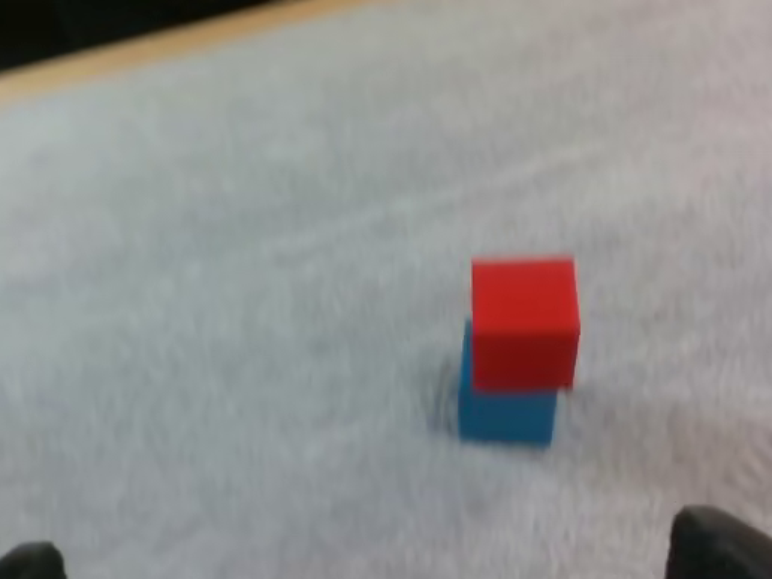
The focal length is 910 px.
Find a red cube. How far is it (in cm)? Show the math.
Position in the image: (524, 298)
Edge pixels: (525, 259), (527, 391)
Apparent span = √((527 − 525)² + (391 − 259)²) = 132 px
Real span ≈ 4.9 cm
Distance = focal length × real span ÷ apparent span = 910 × 4.9 ÷ 132 = 33.8 cm
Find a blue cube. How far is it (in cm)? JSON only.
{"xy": [491, 418], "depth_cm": 37.3}
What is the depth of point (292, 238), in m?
0.499
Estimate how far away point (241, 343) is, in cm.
45.0
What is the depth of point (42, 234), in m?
0.532
